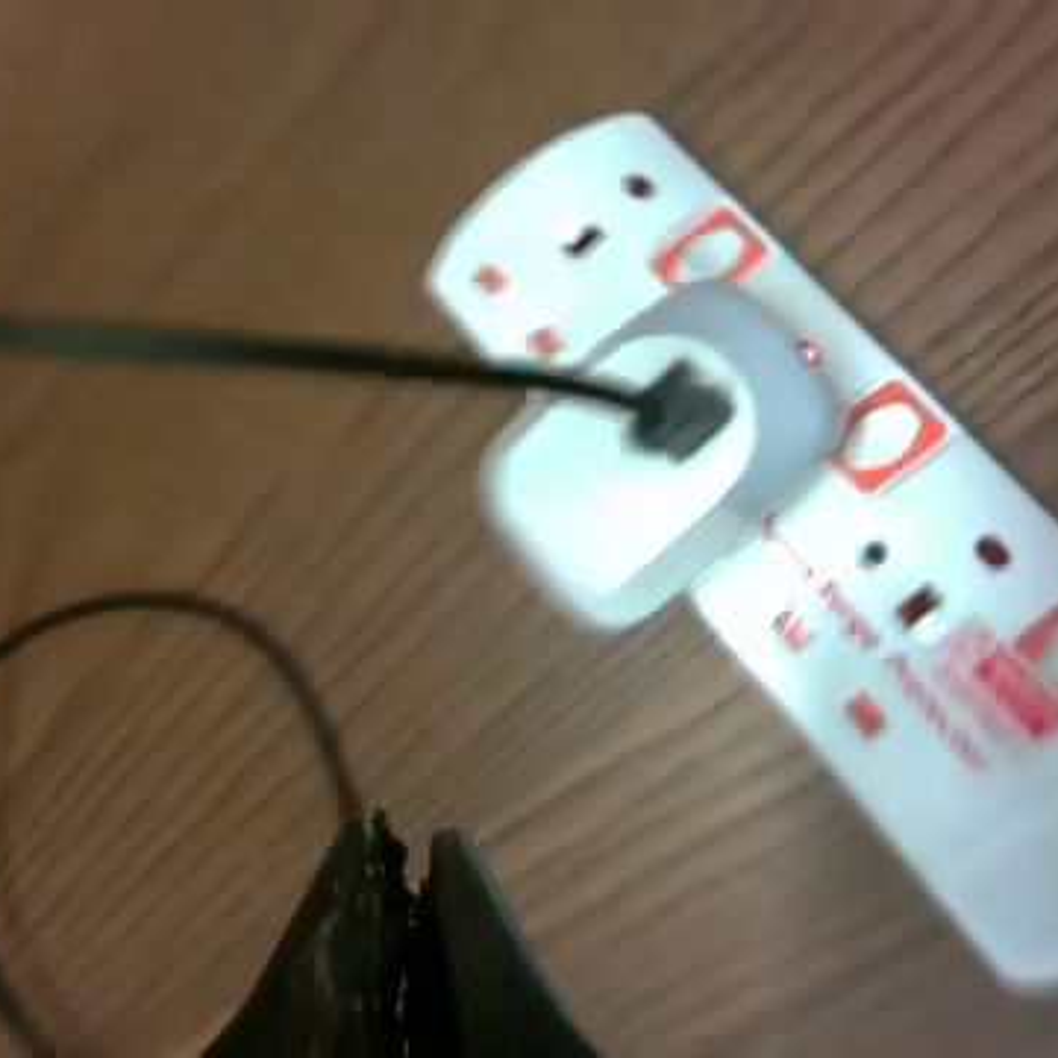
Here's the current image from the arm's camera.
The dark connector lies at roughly 17.9 centimetres from the camera.
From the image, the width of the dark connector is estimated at 1.6 centimetres.
